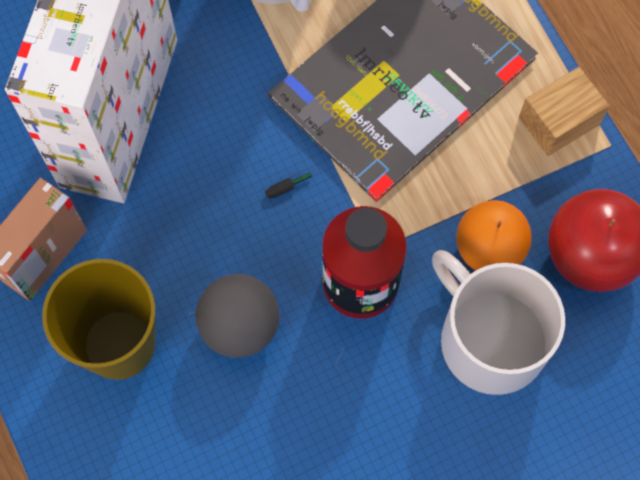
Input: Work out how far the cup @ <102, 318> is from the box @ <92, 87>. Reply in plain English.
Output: It comes to 0.220 m.
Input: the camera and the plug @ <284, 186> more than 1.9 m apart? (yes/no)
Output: no
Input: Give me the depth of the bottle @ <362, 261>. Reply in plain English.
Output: Its depth is about 0.920 m.
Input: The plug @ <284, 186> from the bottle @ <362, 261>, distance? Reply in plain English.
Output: My estimate is 0.156 m.
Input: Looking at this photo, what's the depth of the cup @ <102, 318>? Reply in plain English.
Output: Somewhere near 1.021 m.
